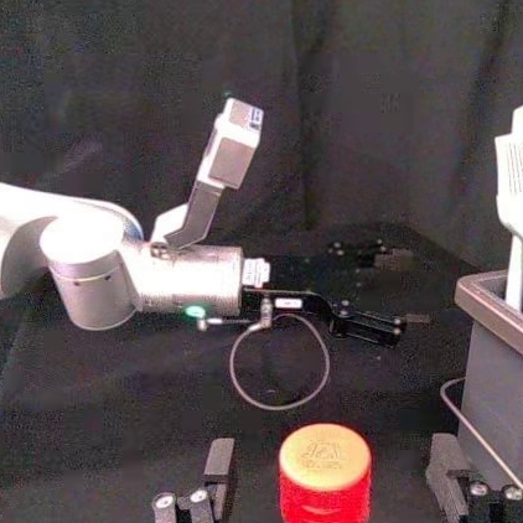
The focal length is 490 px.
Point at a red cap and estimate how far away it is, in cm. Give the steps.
Location: (326, 479)
Endpoints: (279, 482), (372, 482)
Apparent size = 372 - 279 = 93 px
Physical size ~ 2.9 cm
Depth = focal length * physical size / apparent size = 490 * 2.9 / 93 = 15.3 cm
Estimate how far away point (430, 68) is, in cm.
79.1
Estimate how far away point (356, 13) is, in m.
0.74
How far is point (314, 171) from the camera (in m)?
0.84
